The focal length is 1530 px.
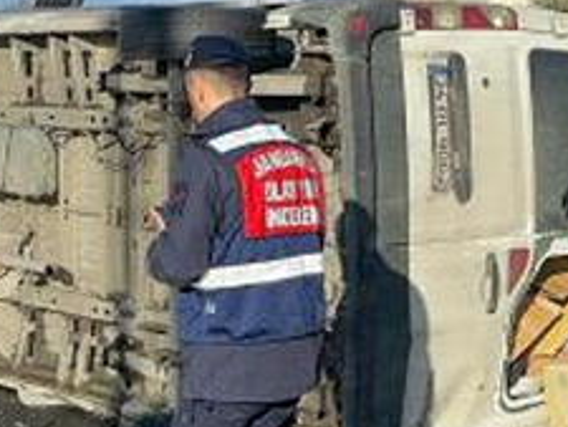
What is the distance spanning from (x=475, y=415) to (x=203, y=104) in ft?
7.77

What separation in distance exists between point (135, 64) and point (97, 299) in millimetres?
1106

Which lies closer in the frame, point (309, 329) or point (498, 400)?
point (309, 329)

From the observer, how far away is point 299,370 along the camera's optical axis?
3978 mm

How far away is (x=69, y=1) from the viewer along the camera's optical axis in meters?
8.07

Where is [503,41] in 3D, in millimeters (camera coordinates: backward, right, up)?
(-5772, 826, 646)

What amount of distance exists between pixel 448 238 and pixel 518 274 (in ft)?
1.20

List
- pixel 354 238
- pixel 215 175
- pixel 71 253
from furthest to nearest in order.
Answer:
pixel 71 253 → pixel 354 238 → pixel 215 175

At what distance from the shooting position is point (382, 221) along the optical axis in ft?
18.0

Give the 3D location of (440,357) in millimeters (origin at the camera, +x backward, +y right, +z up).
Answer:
(-5701, 581, -535)

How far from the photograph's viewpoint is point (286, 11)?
5680 mm

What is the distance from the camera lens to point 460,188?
18.6 ft

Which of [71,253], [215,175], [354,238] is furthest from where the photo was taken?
[71,253]

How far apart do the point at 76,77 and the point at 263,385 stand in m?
3.16

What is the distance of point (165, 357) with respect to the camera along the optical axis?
6147 millimetres

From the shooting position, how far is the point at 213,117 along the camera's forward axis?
3.99 meters

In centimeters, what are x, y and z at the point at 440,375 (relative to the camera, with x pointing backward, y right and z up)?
(-572, 58, -60)

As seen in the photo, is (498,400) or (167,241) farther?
(498,400)

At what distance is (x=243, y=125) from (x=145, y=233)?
2.46 meters

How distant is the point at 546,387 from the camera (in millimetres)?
6121

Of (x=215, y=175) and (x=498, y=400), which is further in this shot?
(x=498, y=400)

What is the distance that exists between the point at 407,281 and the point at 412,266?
0.06 metres

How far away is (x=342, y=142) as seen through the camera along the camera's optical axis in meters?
5.46
